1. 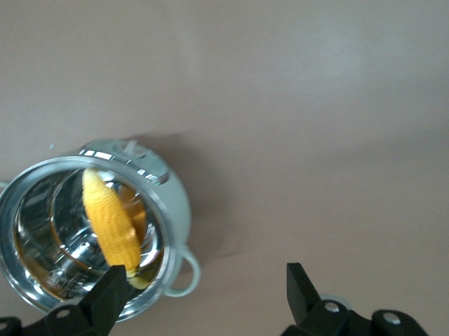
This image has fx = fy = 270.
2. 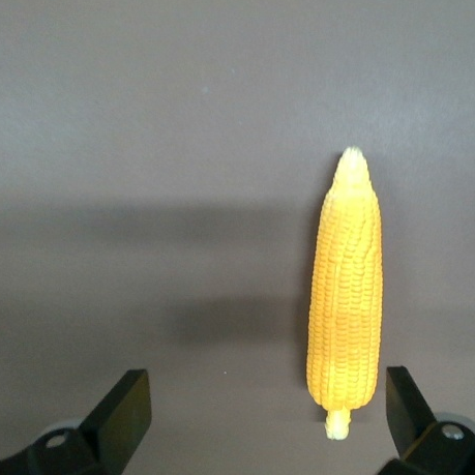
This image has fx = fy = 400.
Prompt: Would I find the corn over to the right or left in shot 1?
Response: left

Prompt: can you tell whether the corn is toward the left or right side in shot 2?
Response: right

